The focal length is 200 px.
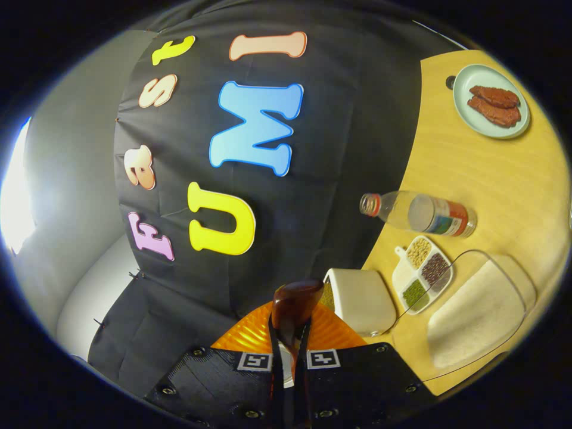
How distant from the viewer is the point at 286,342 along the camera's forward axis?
0.308ft

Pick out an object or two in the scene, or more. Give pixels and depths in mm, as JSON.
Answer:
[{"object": "white box", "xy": [362, 300], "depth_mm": 380}, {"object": "plastic bottle", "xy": [419, 213], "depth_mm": 214}]

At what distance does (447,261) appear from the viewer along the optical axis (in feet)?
0.84

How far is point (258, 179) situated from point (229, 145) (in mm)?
169

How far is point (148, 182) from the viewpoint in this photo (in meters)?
0.70

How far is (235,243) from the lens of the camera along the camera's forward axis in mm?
733

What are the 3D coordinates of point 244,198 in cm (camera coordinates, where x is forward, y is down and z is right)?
(65.9, -6.5, -14.5)

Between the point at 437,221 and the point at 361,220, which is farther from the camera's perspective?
the point at 361,220

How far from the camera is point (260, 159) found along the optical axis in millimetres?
592

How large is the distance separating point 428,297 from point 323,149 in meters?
0.53

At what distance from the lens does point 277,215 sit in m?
0.66

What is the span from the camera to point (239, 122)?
551 mm

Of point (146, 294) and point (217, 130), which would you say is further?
point (146, 294)

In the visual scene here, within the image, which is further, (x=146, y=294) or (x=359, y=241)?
(x=146, y=294)

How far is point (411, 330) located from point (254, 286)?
0.68m

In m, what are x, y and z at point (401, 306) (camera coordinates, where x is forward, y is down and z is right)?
(0.361, 0.259, 0.287)

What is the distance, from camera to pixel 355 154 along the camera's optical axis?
52.8 cm

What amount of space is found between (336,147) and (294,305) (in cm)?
54.4
